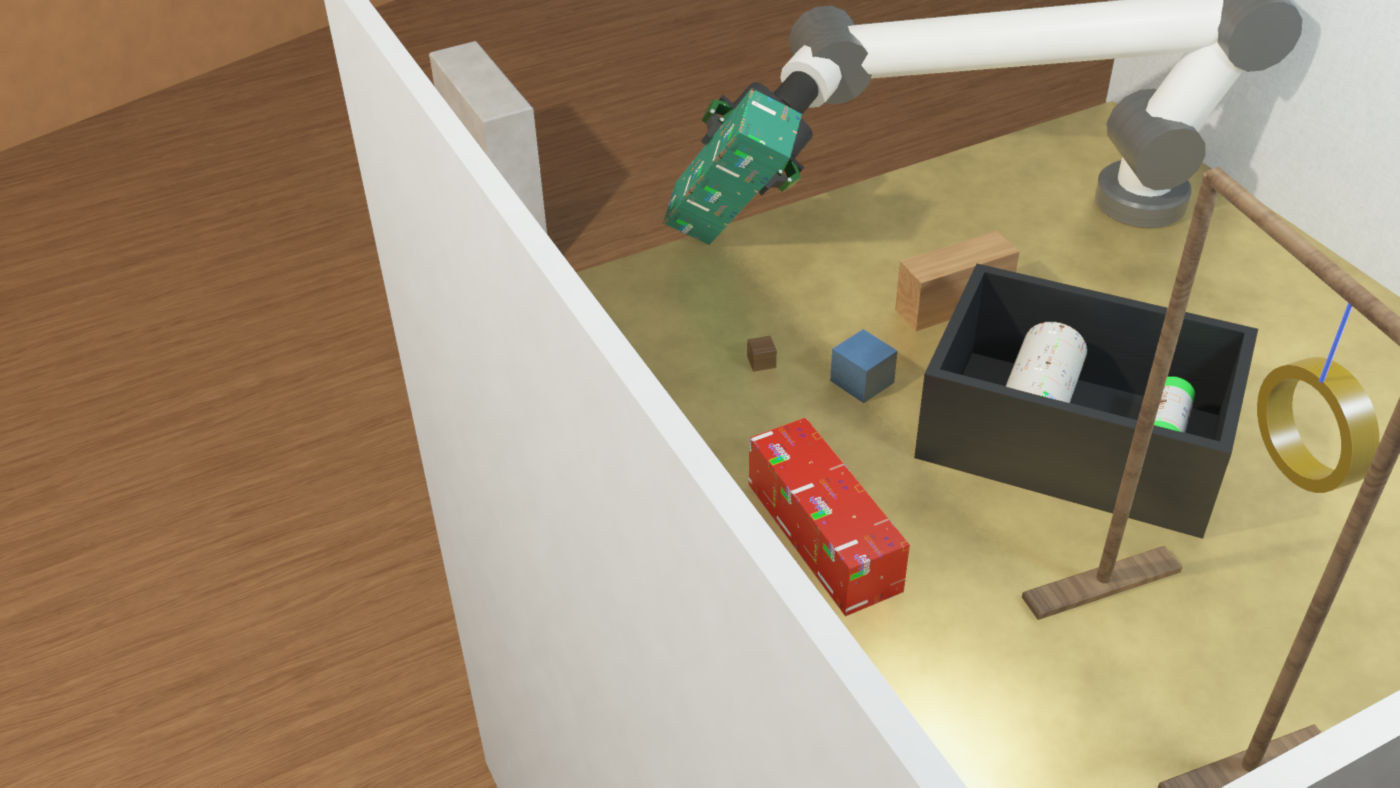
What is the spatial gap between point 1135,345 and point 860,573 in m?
0.445

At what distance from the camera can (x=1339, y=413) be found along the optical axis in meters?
0.973

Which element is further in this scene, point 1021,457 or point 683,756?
point 1021,457

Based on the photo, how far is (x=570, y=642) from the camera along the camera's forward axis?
1.333 m

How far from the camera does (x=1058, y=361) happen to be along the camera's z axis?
1.449 meters

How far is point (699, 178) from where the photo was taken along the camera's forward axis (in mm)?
1655

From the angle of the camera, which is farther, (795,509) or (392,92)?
(795,509)

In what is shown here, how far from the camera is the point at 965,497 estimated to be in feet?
4.736

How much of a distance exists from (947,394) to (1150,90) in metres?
0.614

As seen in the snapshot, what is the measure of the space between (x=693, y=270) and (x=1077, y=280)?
0.472 m

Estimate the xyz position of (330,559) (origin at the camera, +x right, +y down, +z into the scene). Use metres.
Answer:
(-0.697, 0.312, 2.629)

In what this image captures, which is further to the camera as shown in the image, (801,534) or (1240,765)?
(801,534)

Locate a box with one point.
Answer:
(732,167)

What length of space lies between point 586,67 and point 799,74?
234.8 centimetres

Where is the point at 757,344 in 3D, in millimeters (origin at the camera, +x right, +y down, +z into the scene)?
(65, -56, 1588)

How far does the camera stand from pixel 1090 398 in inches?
60.94

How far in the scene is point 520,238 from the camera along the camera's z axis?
1.017 meters

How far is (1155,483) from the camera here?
1.376 meters
